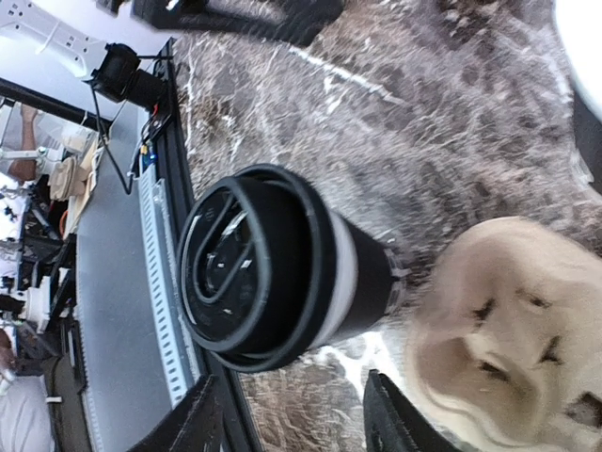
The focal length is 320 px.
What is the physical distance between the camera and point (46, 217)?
278.6 cm

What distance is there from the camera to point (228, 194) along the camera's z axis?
0.401 ft

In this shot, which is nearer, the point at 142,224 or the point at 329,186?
the point at 329,186

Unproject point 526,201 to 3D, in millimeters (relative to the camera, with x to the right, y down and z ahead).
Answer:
(140, -15, 158)

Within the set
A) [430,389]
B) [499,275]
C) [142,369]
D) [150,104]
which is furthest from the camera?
[150,104]

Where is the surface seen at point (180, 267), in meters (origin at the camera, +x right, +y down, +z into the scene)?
(-0.052, 0.019, 0.142)

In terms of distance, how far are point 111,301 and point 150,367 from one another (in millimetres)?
178

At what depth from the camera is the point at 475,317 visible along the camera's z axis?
6.07 inches

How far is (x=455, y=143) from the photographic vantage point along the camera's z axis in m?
0.194

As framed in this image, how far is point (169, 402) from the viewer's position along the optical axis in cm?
32.6

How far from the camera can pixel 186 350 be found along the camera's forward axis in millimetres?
321

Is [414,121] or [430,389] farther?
[414,121]

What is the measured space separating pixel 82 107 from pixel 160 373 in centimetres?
67.3

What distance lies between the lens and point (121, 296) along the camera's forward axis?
1.491ft

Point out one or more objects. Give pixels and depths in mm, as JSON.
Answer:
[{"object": "lidded coffee", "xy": [274, 268], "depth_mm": 100}]

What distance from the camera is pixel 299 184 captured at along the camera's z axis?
0.117 meters

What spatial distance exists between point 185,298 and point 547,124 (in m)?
0.231

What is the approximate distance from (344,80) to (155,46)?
22.52 inches
